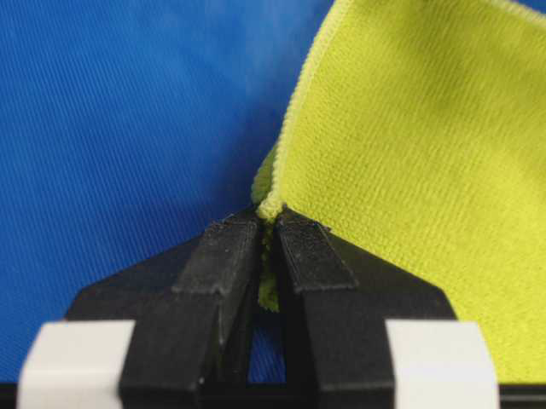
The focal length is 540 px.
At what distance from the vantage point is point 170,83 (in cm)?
18.0

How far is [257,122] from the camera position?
0.17m

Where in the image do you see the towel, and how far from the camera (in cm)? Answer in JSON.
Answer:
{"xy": [409, 170], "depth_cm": 17.6}

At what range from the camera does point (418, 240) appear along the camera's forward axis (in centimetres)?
17.3

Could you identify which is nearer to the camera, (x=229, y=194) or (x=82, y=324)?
(x=82, y=324)

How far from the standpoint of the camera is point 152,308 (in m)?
0.08

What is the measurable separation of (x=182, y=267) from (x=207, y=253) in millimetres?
10

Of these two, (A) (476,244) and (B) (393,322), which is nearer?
(B) (393,322)

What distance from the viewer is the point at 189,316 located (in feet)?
0.25

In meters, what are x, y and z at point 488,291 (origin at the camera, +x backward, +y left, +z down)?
(-0.171, -0.071, 0.029)

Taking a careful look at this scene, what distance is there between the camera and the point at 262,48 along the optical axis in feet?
0.61

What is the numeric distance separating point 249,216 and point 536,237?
0.324ft

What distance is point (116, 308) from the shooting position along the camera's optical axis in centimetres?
7.8

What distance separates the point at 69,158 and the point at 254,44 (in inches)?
2.84

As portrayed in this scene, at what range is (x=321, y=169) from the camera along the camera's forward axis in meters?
0.17

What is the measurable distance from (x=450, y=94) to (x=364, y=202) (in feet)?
0.16

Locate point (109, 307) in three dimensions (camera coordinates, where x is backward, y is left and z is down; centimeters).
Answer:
(-7.8, 2.2, 1.5)
